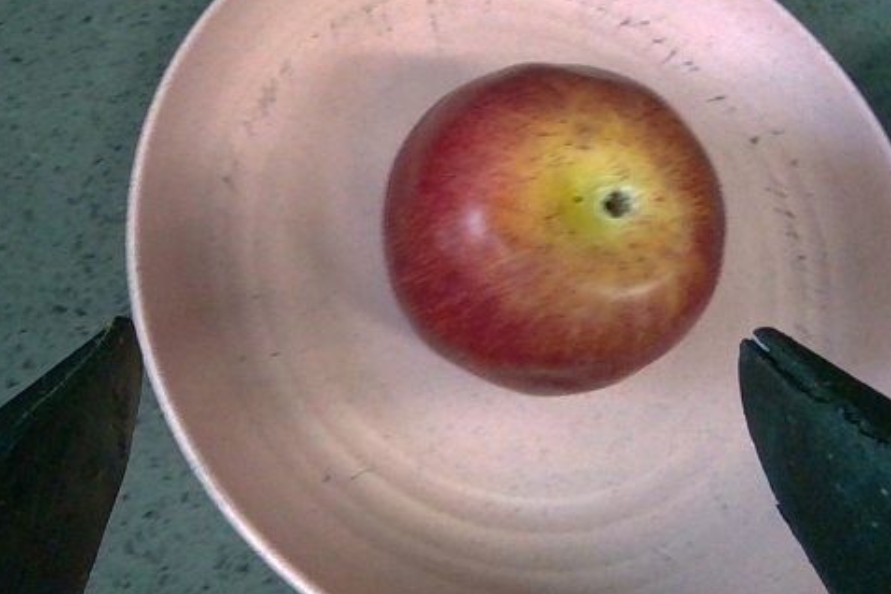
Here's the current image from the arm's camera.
What's the grasp width for the apple? Report lengths in mm. Tell me briefly. Answer: roughly 76 mm
